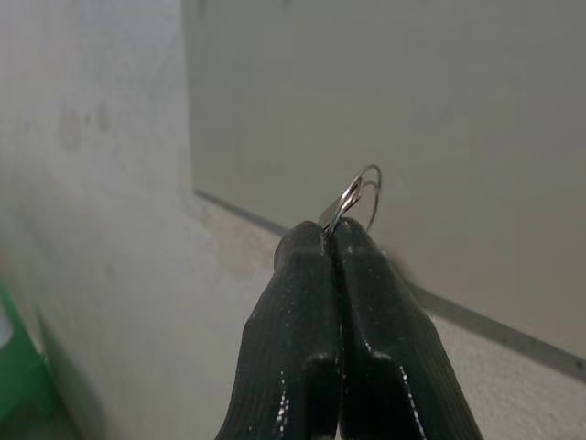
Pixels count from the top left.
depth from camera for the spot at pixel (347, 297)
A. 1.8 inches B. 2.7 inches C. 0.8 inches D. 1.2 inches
B.
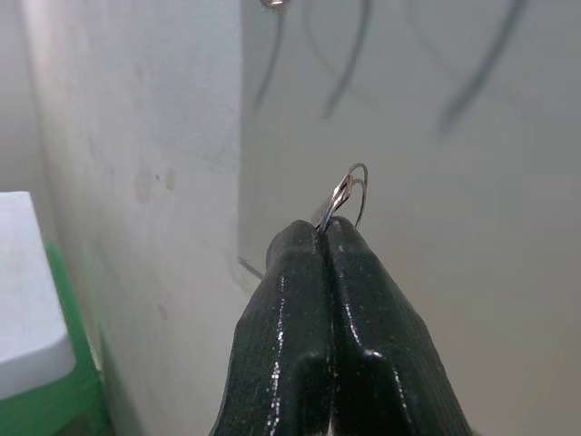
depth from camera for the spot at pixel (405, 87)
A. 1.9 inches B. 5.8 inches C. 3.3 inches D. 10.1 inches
B.
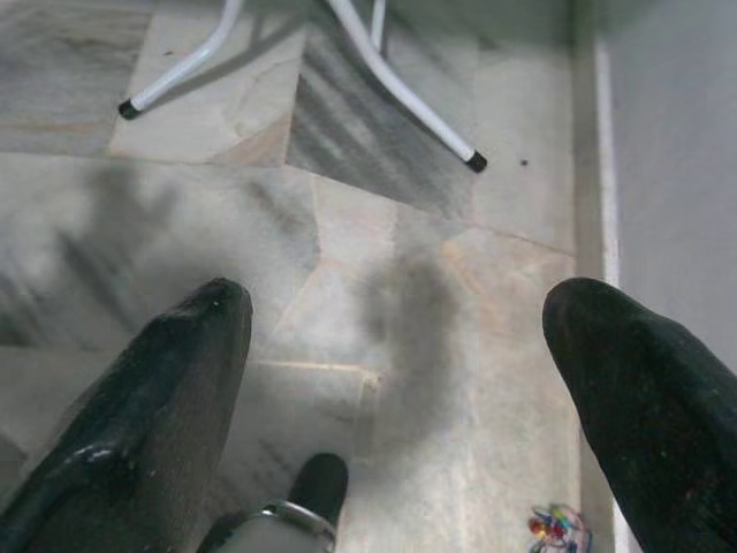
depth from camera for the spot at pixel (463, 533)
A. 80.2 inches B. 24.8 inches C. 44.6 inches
B.
